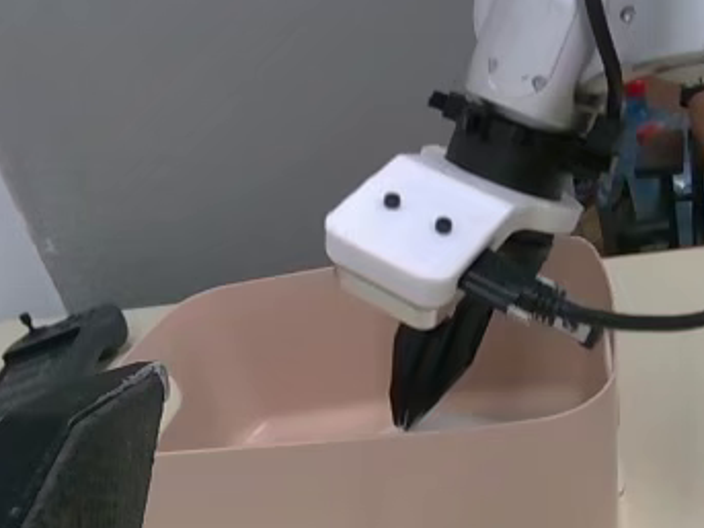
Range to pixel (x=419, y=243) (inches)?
10 inches.
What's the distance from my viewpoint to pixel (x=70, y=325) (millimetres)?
663 millimetres.
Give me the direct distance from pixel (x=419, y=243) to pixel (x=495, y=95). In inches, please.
2 inches.
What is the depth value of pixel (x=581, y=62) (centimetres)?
27 centimetres.
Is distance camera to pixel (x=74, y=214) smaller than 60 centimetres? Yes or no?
No.
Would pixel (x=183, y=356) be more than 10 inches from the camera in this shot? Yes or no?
Yes.
